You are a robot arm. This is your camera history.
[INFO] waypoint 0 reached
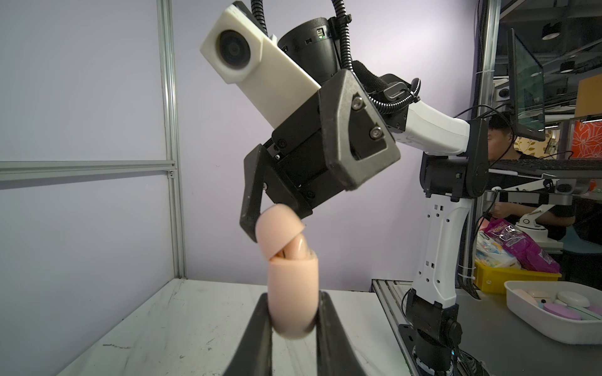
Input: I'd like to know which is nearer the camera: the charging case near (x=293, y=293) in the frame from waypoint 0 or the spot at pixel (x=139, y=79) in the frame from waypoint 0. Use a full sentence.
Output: When the charging case near (x=293, y=293) in the frame from waypoint 0 and the spot at pixel (x=139, y=79) in the frame from waypoint 0 are compared by distance to the camera, the closer is the charging case near (x=293, y=293) in the frame from waypoint 0.
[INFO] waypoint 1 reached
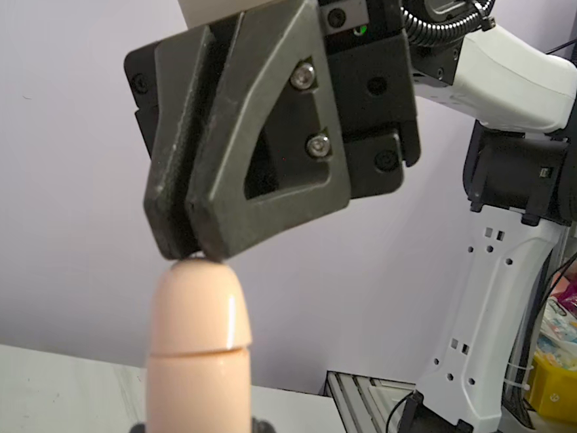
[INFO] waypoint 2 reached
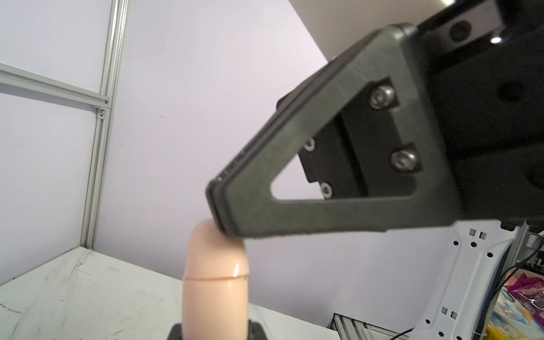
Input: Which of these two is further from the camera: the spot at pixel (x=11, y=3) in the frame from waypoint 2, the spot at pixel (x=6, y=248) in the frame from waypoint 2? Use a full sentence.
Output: Comparing the spot at pixel (x=11, y=3) in the frame from waypoint 2 with the spot at pixel (x=6, y=248) in the frame from waypoint 2, the object at greater depth is the spot at pixel (x=6, y=248) in the frame from waypoint 2.
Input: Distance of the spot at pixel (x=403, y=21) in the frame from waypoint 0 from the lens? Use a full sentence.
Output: The camera sees the spot at pixel (x=403, y=21) in the frame from waypoint 0 at a depth of 26 in.
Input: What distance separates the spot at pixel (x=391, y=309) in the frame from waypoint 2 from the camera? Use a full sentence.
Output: The depth of the spot at pixel (x=391, y=309) in the frame from waypoint 2 is 31 in.
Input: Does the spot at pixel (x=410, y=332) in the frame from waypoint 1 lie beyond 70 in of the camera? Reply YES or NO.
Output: NO
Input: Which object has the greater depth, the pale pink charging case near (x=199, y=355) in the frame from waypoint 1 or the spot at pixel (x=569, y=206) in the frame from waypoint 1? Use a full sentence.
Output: Between the pale pink charging case near (x=199, y=355) in the frame from waypoint 1 and the spot at pixel (x=569, y=206) in the frame from waypoint 1, the more distant from the lens is the spot at pixel (x=569, y=206) in the frame from waypoint 1.
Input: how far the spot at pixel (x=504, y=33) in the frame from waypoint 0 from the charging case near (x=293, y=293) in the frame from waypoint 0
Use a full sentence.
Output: From the spot at pixel (x=504, y=33) in the frame from waypoint 0 to the charging case near (x=293, y=293) in the frame from waypoint 0 it is 37 in.
